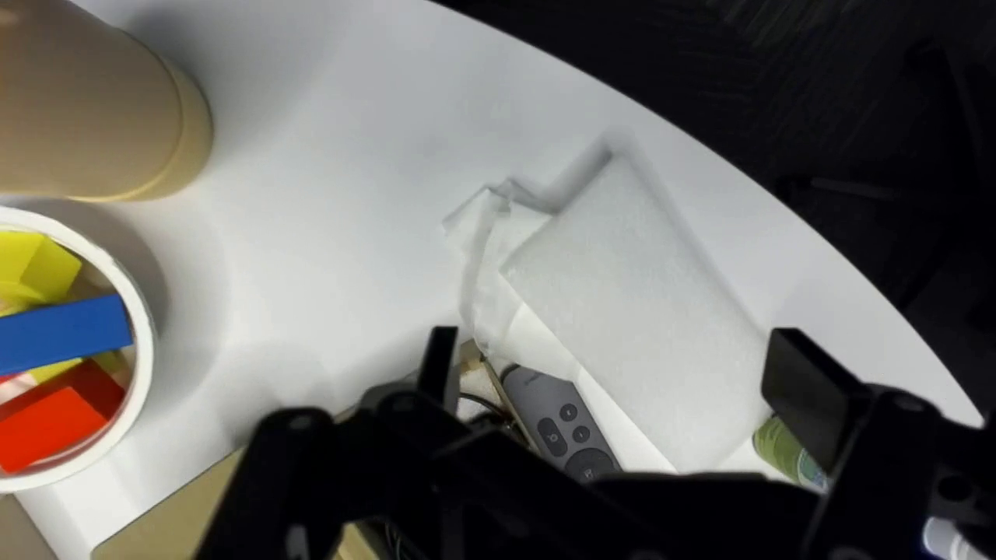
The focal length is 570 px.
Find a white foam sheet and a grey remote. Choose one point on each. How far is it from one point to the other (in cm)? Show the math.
White foam sheet: at (610, 274), depth: about 39.7 cm
Grey remote: at (545, 397), depth: about 40.5 cm
Offset in the image plane: about 9.8 cm
Depth offset = 40.5 - 39.7 = 0.8 cm
Straight-line distance = sqrt(offset in the image plane^2 + depth offset^2) = sqrt(9.8^2 + 0.8^2) = 9.8 cm
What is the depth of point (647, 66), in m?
1.19
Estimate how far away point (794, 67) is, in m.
1.23
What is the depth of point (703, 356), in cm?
41.9
